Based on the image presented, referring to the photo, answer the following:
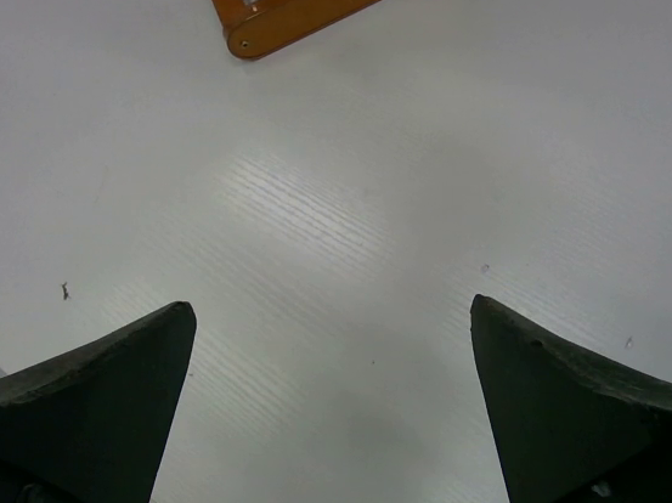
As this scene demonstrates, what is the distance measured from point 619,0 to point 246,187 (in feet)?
0.91

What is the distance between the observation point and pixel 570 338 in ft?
0.91

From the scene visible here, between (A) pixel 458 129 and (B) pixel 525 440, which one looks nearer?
(B) pixel 525 440

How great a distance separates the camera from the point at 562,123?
11.83 inches

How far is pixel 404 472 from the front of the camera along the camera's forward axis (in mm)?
283

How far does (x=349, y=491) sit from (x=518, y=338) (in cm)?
22.2

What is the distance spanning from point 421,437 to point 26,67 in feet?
1.34

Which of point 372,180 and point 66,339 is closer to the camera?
point 372,180

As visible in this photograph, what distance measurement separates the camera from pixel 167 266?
13.14 inches

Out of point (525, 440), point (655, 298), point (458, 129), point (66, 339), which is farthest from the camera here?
point (66, 339)

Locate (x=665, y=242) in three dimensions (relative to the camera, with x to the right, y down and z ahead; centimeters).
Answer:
(19.5, -0.5, 27.7)

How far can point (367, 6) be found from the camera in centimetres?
34.0

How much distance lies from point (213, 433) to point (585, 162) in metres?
0.29

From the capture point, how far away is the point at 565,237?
0.29m

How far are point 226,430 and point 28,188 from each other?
0.24m

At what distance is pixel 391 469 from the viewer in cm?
28.4

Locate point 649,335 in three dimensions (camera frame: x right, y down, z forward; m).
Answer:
(0.181, 0.049, 0.270)

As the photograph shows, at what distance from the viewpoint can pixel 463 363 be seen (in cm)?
28.7

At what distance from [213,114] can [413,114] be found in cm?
14.4

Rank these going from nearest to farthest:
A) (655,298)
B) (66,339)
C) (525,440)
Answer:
(525,440), (655,298), (66,339)

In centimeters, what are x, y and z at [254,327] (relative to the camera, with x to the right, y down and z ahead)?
(-5.3, 4.9, 31.4)

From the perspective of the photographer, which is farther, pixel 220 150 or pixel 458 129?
pixel 220 150

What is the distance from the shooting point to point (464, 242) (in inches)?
11.77
